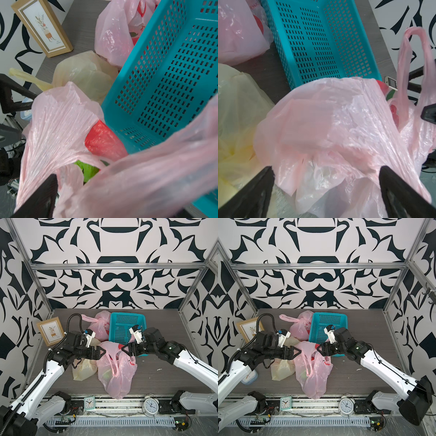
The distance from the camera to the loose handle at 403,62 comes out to 175 mm.
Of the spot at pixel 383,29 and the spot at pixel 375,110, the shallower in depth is the spot at pixel 375,110.
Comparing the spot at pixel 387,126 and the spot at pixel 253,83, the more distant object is the spot at pixel 253,83.
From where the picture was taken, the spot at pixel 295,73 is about 186 mm away.
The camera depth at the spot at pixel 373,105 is 125 mm.
